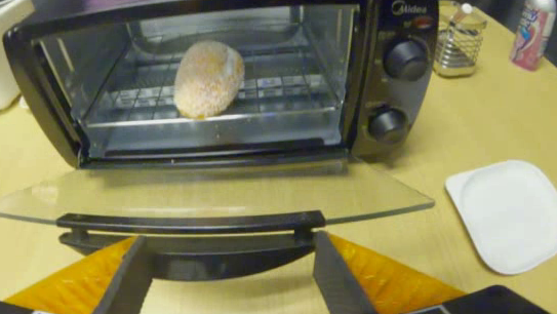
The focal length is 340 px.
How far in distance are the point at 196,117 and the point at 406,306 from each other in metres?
0.258

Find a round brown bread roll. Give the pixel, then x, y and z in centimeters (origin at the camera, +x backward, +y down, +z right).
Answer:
(208, 79), at (-28.7, -7.9, -6.2)

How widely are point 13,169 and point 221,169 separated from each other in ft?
0.958

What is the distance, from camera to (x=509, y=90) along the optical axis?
44.2 cm

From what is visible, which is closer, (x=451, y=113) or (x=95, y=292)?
(x=95, y=292)

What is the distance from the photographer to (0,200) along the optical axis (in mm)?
309

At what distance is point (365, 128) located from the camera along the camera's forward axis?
303mm

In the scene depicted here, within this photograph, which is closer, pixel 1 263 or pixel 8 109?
pixel 1 263

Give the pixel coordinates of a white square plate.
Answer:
[508,214]

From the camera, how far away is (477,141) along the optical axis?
0.374 metres

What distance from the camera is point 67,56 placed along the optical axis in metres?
0.247

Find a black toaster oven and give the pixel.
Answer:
(383, 38)

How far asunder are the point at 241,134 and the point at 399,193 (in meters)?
0.174

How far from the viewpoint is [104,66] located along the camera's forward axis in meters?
0.330

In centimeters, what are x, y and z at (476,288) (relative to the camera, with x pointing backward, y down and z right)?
(-24.7, 14.5, 18.4)

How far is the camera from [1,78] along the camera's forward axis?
40.1cm

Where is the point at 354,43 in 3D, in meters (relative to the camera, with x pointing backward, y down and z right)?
(-0.241, -0.097, 0.061)

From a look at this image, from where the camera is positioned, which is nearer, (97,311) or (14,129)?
(97,311)

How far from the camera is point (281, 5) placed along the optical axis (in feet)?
0.668

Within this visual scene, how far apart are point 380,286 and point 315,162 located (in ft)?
0.756

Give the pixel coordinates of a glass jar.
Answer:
(459, 38)

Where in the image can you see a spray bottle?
(533, 23)
